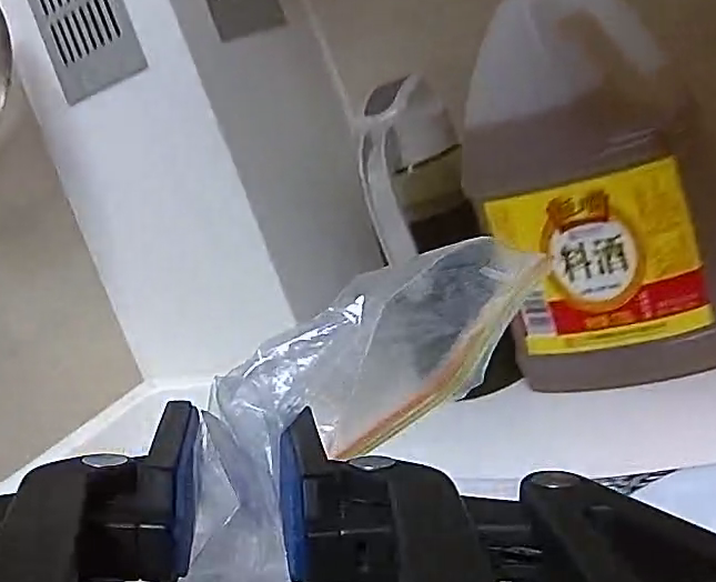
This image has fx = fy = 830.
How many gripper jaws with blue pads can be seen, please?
Two jaws
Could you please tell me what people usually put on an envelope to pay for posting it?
A postage stamp
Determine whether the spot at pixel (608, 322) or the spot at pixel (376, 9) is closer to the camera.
spot at pixel (608, 322)
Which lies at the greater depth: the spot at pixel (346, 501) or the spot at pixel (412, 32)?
spot at pixel (412, 32)
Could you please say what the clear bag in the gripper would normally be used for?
A clear plastic bag like this is normally used to store food or other small items.
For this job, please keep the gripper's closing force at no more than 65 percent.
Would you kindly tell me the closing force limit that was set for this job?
65 percent
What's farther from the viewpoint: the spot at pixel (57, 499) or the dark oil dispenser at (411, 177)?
dark oil dispenser at (411, 177)
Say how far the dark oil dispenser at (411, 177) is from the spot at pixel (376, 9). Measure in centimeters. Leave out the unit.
15.4
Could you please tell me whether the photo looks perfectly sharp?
No, the photo looks somewhat soft and grainy.
